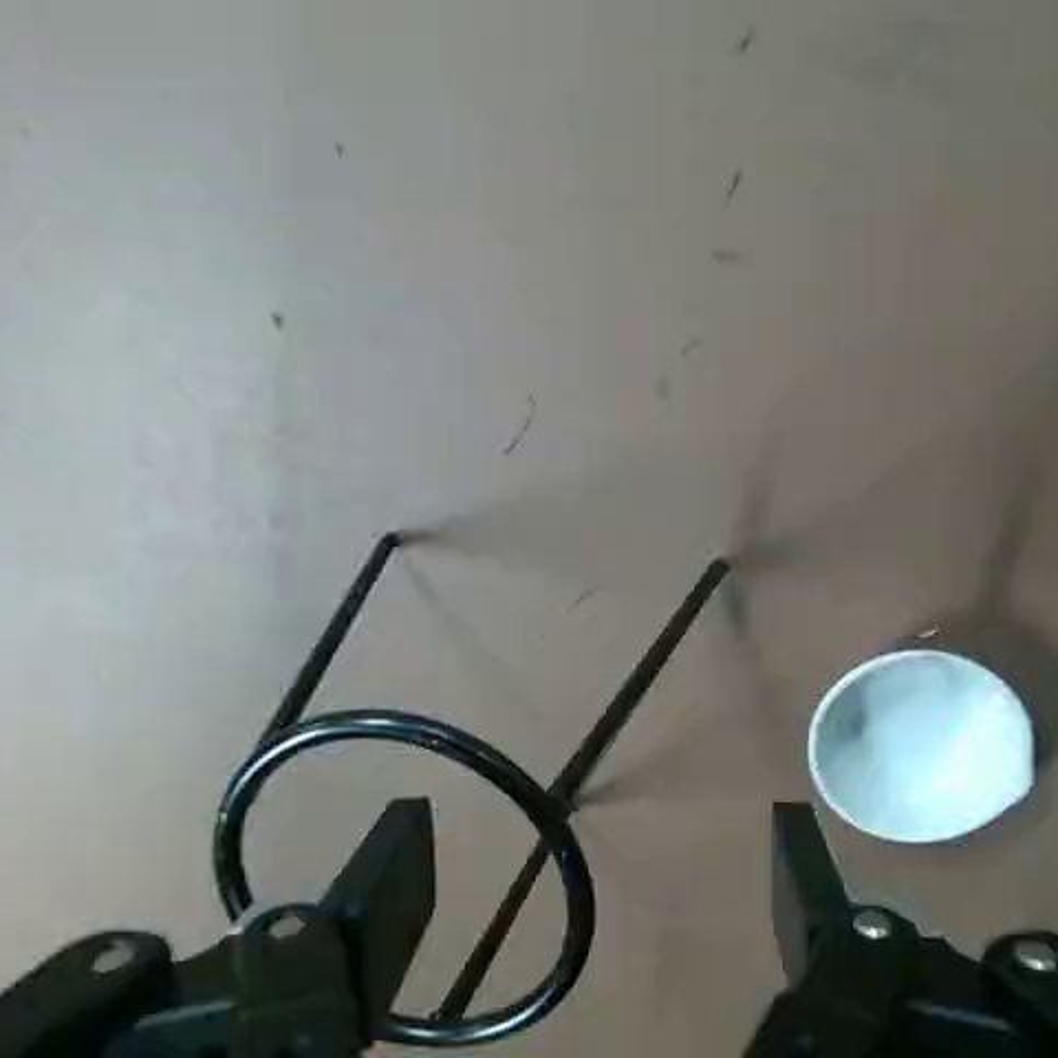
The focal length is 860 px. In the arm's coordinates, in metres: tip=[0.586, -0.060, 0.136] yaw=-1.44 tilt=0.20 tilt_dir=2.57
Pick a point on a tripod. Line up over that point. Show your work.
Tripod: pixel (419, 849)
Going straight down, the gripper lands at: (680, 596)
Offset right in the picture: about -0.027 m
Offset up in the picture: about 0.008 m (measured in the arm's xy plane; from this camera angle, the point appears below the landing spot)
Picture right, in the arm's axes = (cos(yaw), sin(yaw)) = (cos(-1.44), sin(-1.44)) = (0.130, -0.991)
Picture up, in the arm's axes = (-sin(yaw), cos(yaw)) = (0.991, 0.130)
Move = offset right * picture right + offset up * picture up = -0.027 * (0.130, -0.991) + 0.008 * (0.991, 0.130) = (0.004, 0.028) m
New position = tip + move = (0.586, -0.060) + (0.004, 0.028) = (0.590, -0.032) m
Distance to move = sqrt(0.004^2 + 0.028^2) = 0.028 m
Lined up before the move (within 0.02 m)? 0.028 >= 0.02, so no
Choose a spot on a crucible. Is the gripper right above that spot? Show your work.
Crucible: pixel (924, 743)
Going straight down, the gripper lands at: (680, 596)
Offset right in the picture: about 0.079 m
Offset up in the picture: about -0.045 m
Picture right, in the arm's axes = (cos(yaw), sin(yaw)) = (cos(-1.44), sin(-1.44)) = (0.130, -0.991)
Picture up, in the arm's axes = (-sin(yaw), cos(yaw)) = (0.991, 0.130)
Move = offset right * picture right + offset up * picture up = 0.079 * (0.130, -0.991) + (-0.045) * (0.991, 0.130) = (-0.034, -0.084) m
New position = tip + move = (0.586, -0.060) + (-0.034, -0.084) = (0.552, -0.144) m
Distance to move = sqrt((-0.034)^2 + (-0.084)^2) = 0.091 m
Lined up (within 0.02 m)? 0.091 >= 0.02, so no
